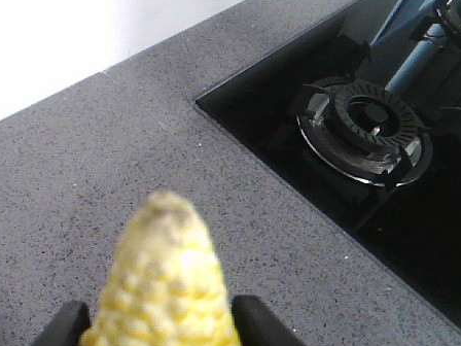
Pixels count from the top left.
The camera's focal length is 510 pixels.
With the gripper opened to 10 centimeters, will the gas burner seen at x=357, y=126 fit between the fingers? No
